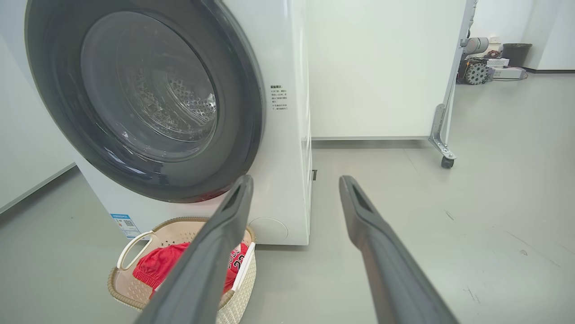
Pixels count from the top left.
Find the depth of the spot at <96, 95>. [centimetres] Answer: roughly 46.1 centimetres
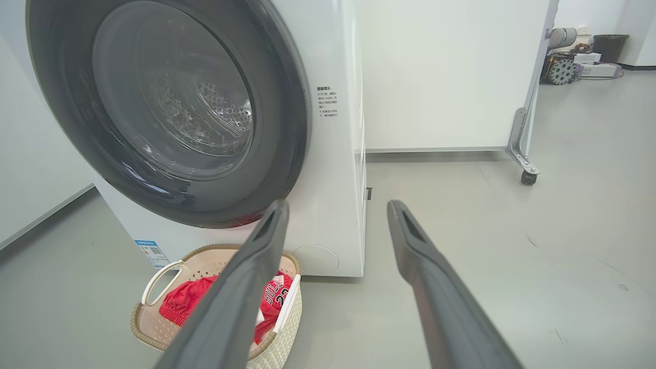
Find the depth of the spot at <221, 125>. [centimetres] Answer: roughly 46.3 centimetres
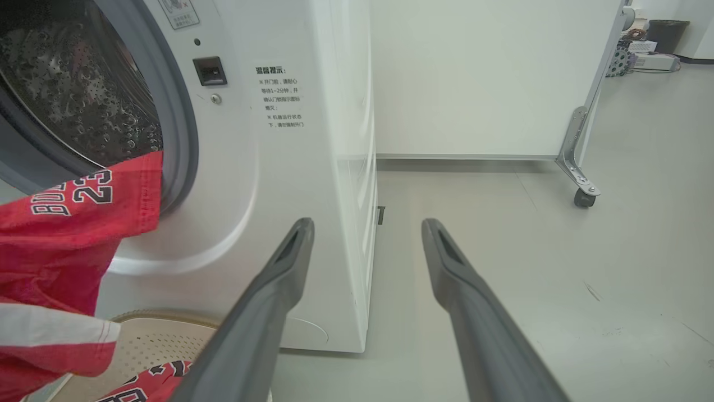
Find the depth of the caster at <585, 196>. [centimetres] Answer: roughly 72.5 centimetres
